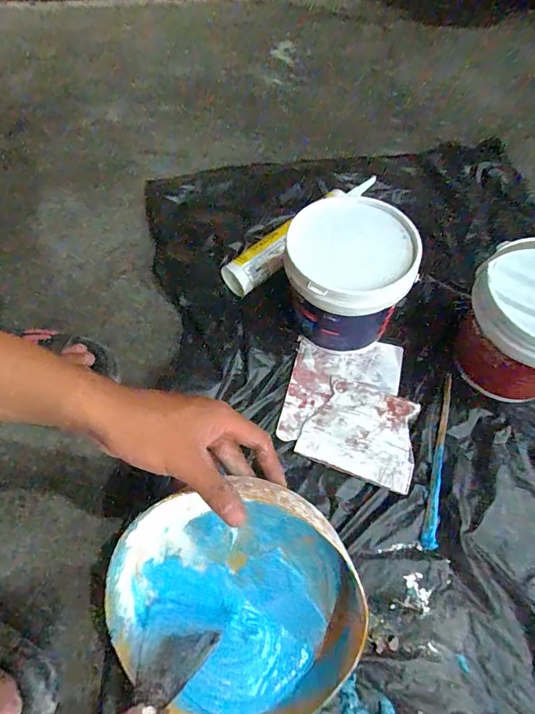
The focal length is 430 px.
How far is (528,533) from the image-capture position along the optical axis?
422mm

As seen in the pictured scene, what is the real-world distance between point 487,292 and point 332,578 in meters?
0.30

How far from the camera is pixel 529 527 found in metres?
0.42

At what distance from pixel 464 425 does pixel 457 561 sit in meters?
0.14

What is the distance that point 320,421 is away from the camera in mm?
490

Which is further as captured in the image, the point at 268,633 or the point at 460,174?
the point at 460,174

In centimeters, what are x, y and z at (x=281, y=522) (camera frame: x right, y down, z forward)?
(1.2, 13.9, 36.4)

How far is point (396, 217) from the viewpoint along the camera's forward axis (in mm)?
466

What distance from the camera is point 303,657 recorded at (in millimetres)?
364

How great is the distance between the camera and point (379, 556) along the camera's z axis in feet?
1.38

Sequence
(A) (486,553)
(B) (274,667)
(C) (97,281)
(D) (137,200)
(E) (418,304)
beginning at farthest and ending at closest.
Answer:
(D) (137,200)
(C) (97,281)
(E) (418,304)
(A) (486,553)
(B) (274,667)

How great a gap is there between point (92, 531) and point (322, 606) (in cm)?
24.9

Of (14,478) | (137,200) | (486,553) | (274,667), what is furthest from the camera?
(137,200)

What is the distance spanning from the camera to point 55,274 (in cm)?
62.8

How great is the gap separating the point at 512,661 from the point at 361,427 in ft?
0.79

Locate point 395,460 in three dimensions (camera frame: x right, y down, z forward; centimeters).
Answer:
(13.8, 11.1, 46.2)

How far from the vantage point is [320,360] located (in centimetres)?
53.3

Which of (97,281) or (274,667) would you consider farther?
(97,281)

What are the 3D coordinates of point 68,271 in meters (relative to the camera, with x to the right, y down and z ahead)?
(-0.295, -0.128, 0.632)

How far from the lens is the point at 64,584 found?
1.420 feet

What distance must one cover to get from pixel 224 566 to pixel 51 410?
0.20 metres

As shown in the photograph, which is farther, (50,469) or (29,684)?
(50,469)

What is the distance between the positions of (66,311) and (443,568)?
1.821 feet
